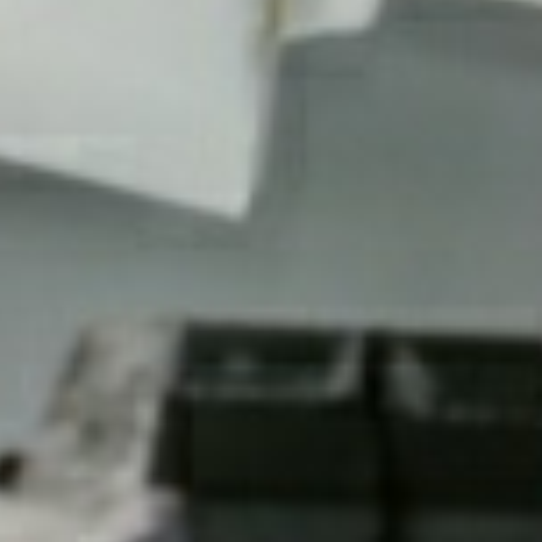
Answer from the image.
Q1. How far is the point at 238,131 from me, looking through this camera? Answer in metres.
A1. 0.076 metres.

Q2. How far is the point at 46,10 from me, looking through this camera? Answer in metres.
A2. 0.073 metres.

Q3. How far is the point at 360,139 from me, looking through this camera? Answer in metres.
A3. 0.108 metres.

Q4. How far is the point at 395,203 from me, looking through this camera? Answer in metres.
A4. 0.112 metres.

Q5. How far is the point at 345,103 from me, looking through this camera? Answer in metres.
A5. 0.105 metres.

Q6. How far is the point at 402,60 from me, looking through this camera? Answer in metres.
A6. 0.102 metres.

